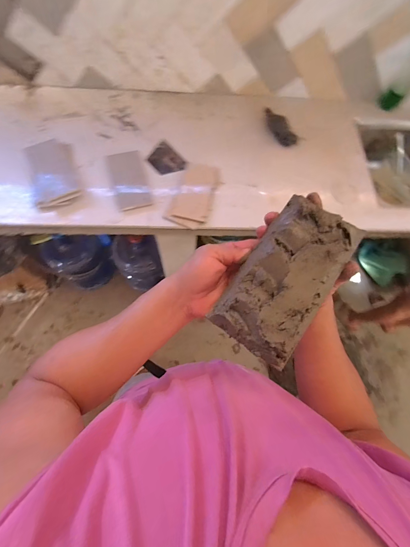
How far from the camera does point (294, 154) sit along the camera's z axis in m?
0.876

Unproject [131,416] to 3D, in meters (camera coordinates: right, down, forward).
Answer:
(-0.073, 0.140, 0.254)

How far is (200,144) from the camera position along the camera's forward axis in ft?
3.050

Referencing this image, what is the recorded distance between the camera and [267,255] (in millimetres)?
292

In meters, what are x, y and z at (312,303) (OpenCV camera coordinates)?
(0.119, 0.033, 0.285)

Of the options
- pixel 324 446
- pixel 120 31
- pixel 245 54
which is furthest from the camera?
pixel 245 54

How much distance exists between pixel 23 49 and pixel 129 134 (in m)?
0.395

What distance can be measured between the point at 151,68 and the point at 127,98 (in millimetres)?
129

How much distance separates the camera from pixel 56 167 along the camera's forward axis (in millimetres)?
793

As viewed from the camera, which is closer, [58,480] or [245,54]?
[58,480]

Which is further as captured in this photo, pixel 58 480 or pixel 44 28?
pixel 44 28

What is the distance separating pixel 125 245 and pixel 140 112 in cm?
51.5

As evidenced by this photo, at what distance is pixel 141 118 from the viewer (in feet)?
2.950

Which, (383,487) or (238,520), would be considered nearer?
(238,520)

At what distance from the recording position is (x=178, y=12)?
2.368 feet

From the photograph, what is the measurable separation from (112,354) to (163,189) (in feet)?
1.847

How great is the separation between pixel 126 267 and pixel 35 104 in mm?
680

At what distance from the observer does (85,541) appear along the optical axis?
0.132 meters

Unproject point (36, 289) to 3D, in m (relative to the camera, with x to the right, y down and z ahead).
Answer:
(-0.948, 0.090, 1.455)

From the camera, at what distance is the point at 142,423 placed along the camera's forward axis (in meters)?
0.237

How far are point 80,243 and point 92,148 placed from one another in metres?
0.529

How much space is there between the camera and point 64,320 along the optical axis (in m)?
1.501

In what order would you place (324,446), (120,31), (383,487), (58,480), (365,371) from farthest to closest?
1. (365,371)
2. (120,31)
3. (324,446)
4. (383,487)
5. (58,480)
